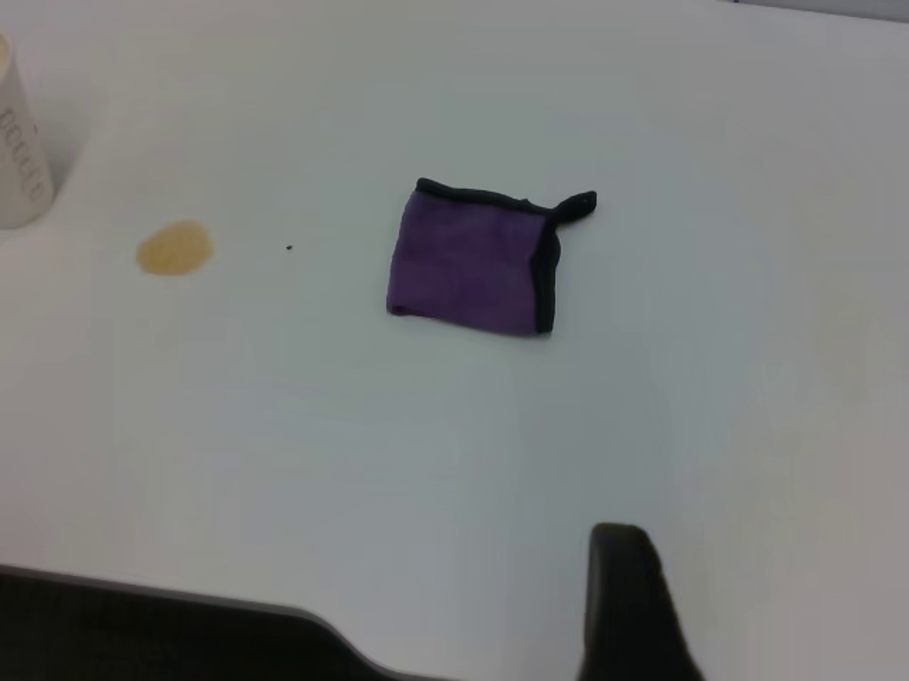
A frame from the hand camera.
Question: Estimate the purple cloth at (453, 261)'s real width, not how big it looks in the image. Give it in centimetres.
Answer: 9.3 centimeters

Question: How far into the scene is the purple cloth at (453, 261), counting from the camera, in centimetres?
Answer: 58.6 centimeters

